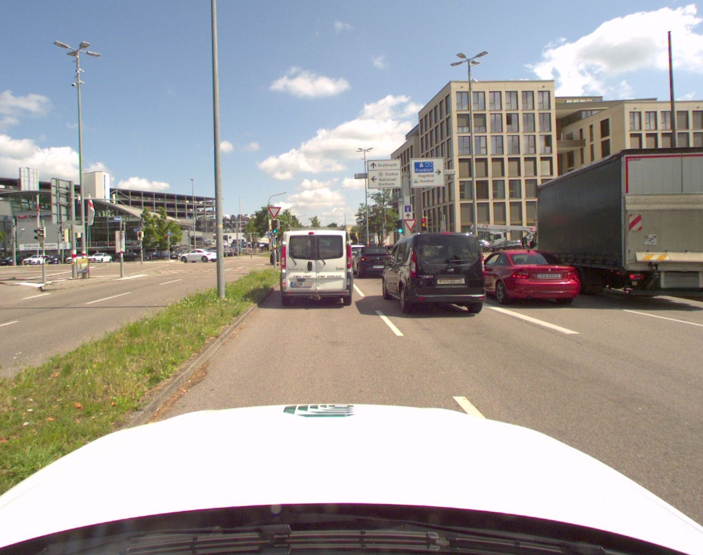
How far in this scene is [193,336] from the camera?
6.62 m

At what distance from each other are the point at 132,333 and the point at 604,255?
11336 millimetres

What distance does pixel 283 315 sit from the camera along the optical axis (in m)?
9.68

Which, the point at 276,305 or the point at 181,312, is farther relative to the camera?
the point at 276,305

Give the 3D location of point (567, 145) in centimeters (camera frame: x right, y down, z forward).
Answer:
(3923, -2408, 8157)

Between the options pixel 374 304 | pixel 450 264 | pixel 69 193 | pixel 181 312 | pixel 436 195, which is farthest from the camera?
pixel 436 195

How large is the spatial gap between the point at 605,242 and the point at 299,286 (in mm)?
7866

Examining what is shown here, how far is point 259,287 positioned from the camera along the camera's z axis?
545 inches

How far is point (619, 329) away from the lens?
8337 mm

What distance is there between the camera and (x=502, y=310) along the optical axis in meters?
10.6

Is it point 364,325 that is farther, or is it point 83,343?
point 364,325

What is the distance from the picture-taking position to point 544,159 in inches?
2806

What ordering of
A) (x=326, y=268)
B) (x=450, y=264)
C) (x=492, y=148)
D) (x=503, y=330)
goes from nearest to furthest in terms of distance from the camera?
(x=503, y=330), (x=450, y=264), (x=326, y=268), (x=492, y=148)

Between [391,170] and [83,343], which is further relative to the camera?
[391,170]

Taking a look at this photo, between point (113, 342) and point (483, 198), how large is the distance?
69369 mm

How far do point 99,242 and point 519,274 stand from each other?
72522mm

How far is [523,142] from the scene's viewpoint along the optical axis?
70.0m

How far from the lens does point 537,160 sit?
70.6 metres

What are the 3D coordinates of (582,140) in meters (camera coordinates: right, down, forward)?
(41.78, -24.91, 81.49)

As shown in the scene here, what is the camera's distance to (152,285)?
18568mm

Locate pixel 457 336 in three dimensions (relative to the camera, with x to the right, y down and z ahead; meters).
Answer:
(1.72, 0.93, 7.49)

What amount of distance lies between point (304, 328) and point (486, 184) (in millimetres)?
67173

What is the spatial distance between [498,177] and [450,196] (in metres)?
7.84
